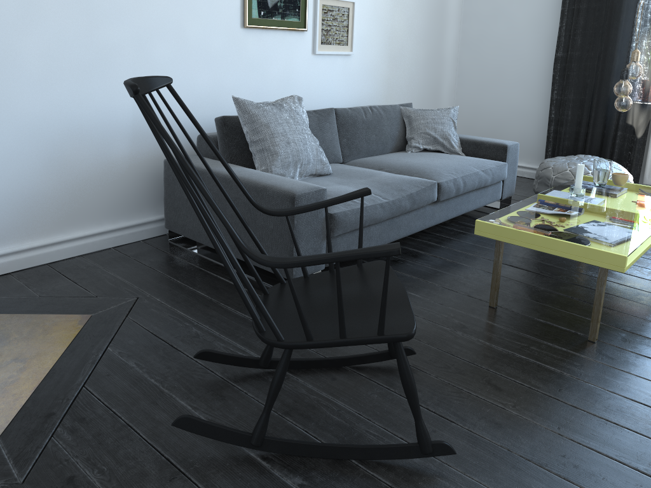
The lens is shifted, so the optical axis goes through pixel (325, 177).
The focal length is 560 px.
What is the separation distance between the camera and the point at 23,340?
6.83 feet

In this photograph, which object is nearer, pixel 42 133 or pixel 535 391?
pixel 535 391

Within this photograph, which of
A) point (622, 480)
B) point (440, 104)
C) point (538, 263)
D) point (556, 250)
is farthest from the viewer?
point (440, 104)

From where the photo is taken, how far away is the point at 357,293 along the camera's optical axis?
1701mm

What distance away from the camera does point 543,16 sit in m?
4.94

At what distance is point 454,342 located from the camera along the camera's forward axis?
2182mm

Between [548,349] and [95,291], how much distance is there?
6.34 feet

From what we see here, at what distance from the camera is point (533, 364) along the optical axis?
80.6 inches

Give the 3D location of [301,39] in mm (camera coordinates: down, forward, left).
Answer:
(-960, 3888, 166)

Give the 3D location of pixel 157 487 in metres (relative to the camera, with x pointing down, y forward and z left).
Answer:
(0.78, 1.41, 0.42)

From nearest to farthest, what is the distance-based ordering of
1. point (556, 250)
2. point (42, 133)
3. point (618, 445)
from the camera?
point (618, 445)
point (556, 250)
point (42, 133)

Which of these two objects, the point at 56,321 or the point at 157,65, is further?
the point at 157,65

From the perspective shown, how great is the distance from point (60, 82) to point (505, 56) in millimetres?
3928

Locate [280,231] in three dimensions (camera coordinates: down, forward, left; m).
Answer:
(0.24, 2.51, 0.20)

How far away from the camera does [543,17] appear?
194 inches

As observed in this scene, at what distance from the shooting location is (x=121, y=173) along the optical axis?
10.0 feet

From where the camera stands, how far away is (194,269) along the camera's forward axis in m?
2.80

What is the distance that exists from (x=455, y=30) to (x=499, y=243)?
3.47 metres

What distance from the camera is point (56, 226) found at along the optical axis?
2835 millimetres

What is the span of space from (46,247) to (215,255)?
2.74 feet

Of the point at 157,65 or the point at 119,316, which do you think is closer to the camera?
the point at 119,316

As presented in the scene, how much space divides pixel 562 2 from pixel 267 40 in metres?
2.64

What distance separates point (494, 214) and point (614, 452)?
9409 mm
